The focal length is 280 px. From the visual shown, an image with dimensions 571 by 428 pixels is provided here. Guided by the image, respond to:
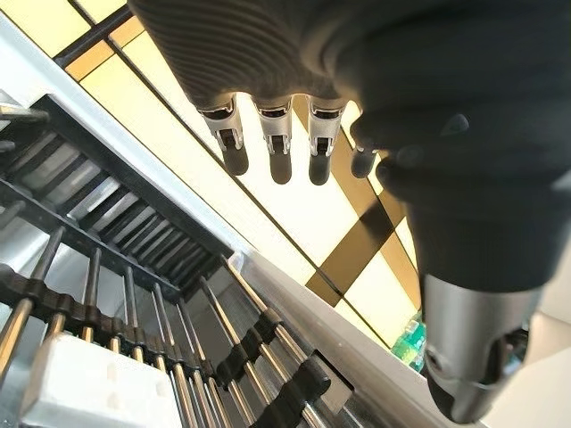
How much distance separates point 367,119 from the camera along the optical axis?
61mm

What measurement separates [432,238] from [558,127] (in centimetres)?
2.8

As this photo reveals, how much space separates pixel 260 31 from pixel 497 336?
3.44 inches

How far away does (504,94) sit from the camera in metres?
0.045

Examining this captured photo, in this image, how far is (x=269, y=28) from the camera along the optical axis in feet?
0.202

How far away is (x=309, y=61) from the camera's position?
6.7 centimetres

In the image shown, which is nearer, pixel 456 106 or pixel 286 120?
pixel 456 106

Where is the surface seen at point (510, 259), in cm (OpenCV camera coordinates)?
(4.3, 0.6, 5.4)

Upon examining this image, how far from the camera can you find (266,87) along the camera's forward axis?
83mm

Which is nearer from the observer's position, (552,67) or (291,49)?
(552,67)

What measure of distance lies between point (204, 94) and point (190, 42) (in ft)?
0.071

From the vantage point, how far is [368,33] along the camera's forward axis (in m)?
0.050

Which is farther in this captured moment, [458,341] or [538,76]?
[458,341]

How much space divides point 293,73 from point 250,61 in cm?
1.2

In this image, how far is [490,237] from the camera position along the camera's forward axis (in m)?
0.054

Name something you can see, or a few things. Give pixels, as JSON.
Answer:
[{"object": "yellow-and-dark wall", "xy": [294, 214]}, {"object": "small white block", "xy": [80, 392]}]

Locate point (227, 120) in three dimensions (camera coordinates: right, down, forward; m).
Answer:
(-0.031, -0.052, 0.133)

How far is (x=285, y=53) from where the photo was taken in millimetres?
68
